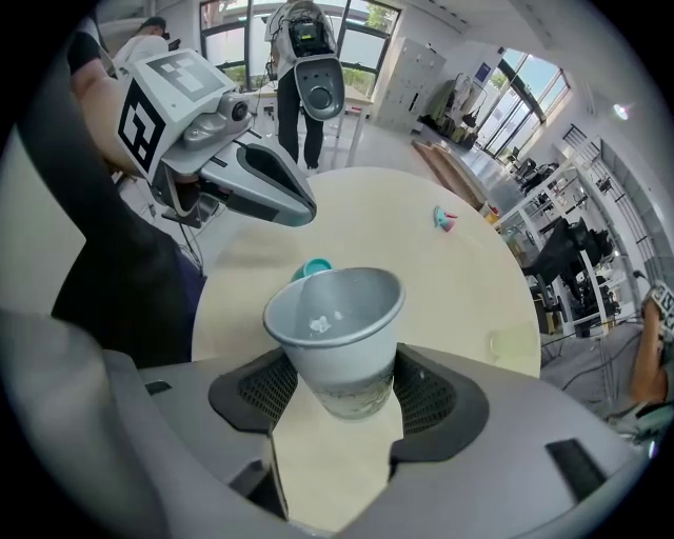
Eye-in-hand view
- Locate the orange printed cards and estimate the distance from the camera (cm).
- I'd need a view that shows the orange printed cards, and this one doesn't.
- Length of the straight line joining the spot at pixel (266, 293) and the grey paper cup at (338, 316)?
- Best guess: 18.6 centimeters.
